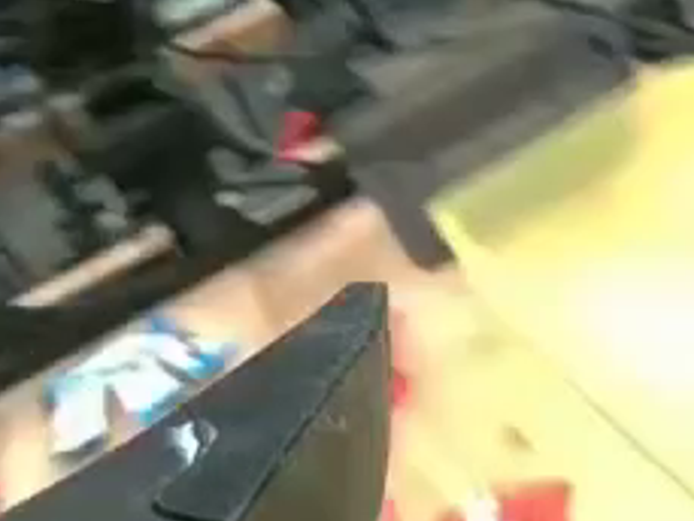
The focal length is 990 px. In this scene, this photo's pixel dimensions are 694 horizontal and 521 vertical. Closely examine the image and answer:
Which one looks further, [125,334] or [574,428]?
[125,334]

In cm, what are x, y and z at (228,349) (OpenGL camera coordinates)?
(-7.3, -5.6, -66.5)

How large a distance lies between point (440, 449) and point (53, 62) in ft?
1.136

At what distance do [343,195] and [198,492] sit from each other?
28.90 inches

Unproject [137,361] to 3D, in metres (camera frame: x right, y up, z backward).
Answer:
(-0.136, -0.066, -0.704)

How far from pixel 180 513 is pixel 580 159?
52.0 centimetres

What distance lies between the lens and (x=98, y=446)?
2.066ft

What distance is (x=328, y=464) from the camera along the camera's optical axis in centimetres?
8.1

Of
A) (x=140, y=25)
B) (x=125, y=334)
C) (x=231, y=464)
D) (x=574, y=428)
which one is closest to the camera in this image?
(x=231, y=464)

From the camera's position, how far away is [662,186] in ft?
1.879

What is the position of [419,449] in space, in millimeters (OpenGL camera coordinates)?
(36, -89, -479)

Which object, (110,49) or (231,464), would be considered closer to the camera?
(231,464)

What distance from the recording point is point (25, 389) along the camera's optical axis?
0.760 meters

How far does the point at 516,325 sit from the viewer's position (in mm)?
523

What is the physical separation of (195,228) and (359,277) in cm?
16.4

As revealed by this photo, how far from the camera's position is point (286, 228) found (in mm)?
790

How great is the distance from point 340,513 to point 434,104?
0.668m

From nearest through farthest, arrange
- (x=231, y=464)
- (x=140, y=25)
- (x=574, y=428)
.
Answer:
(x=231, y=464)
(x=574, y=428)
(x=140, y=25)

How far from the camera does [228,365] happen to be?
2.110ft

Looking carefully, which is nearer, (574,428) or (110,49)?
(574,428)

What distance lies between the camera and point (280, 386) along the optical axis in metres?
0.081

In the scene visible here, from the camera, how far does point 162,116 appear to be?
71.1cm
